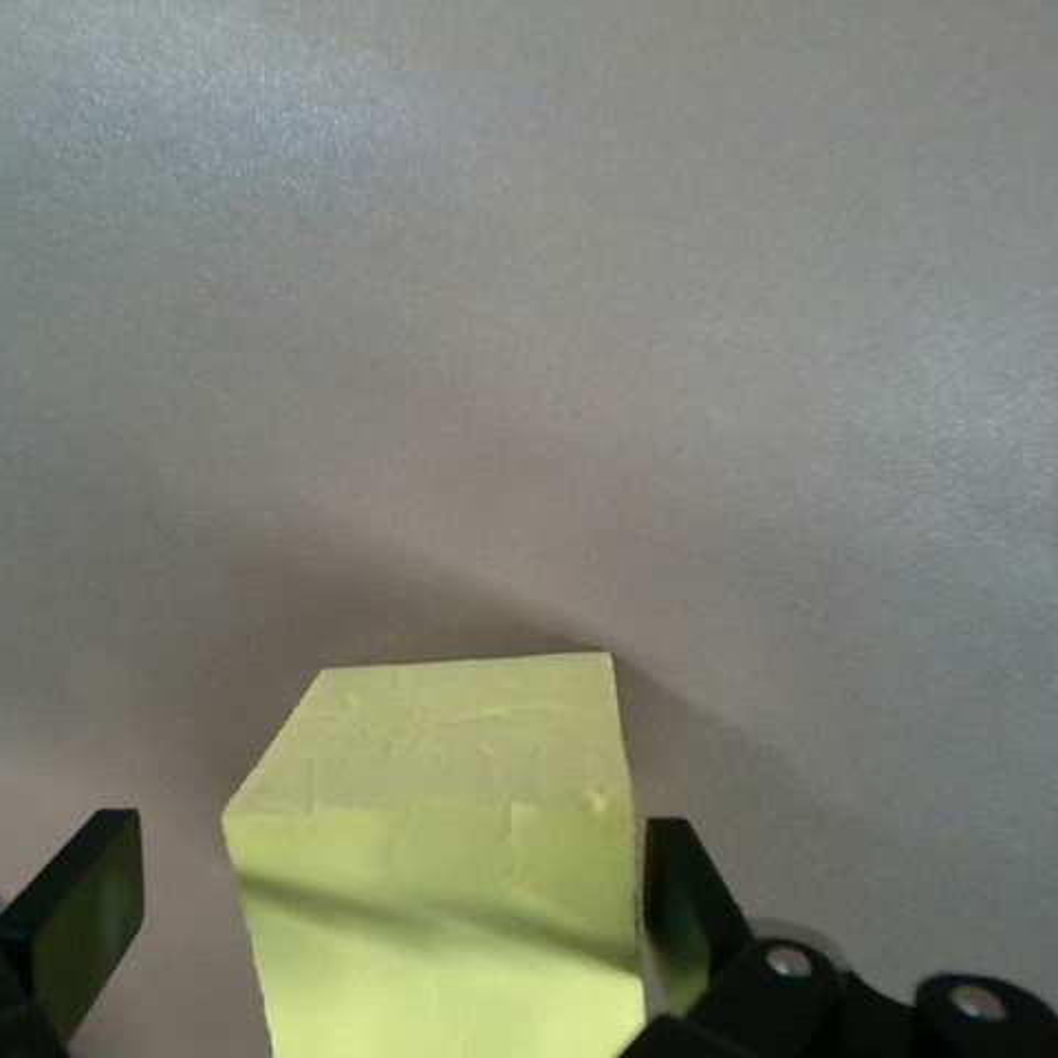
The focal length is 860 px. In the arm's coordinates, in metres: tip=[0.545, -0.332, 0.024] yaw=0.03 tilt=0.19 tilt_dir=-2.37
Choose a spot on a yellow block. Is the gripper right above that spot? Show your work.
Yellow block: pixel (428, 832)
Where the gripper would land: (394, 861)
Gap right in the image ≈ 0.012 m
Gap up in the image ≈ 0.027 m
Image right, in the arm's axes = (cos(yaw), sin(yaw)) = (cos(0.03), sin(0.03)) = (1.000, 0.030)
Image up, in the arm's axes = (-sin(yaw), cos(yaw)) = (-0.030, 1.000)
Move = gap right * image right + gap up * image up = 0.012 * (1.000, 0.030) + 0.027 * (-0.030, 1.000) = (0.011, 0.027) m
Target = tip + move = (0.545, -0.332) + (0.011, 0.027) = (0.556, -0.305) m
Length of the move = sqrt(0.011^2 + 0.027^2) = 0.029 m
Lined up (within 0.02 m)? 0.029 >= 0.02, so no
